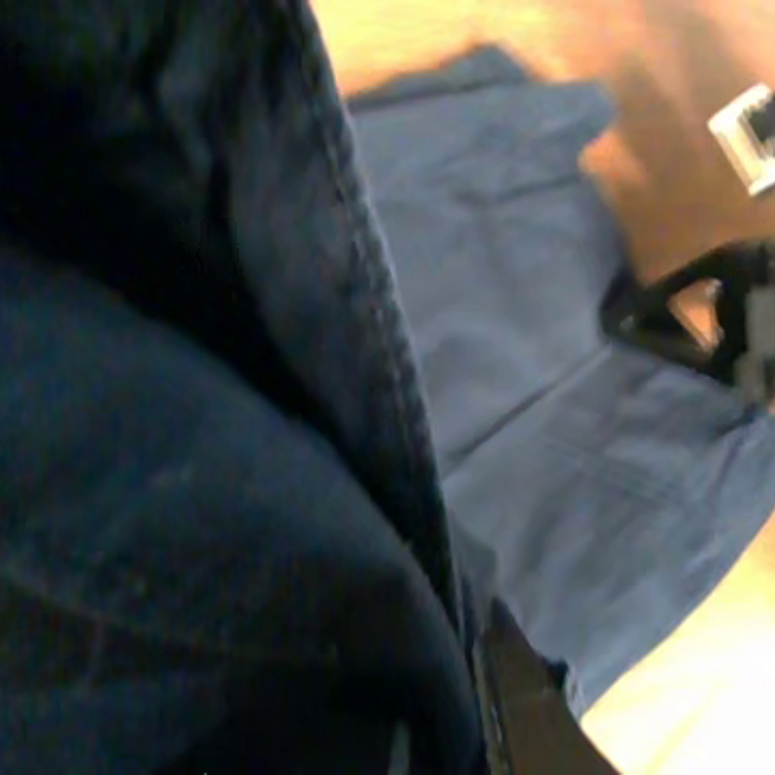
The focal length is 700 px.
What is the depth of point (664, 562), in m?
0.322
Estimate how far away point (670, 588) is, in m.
0.318
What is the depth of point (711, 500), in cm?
34.8
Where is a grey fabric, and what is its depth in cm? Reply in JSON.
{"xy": [618, 470], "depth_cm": 34.1}
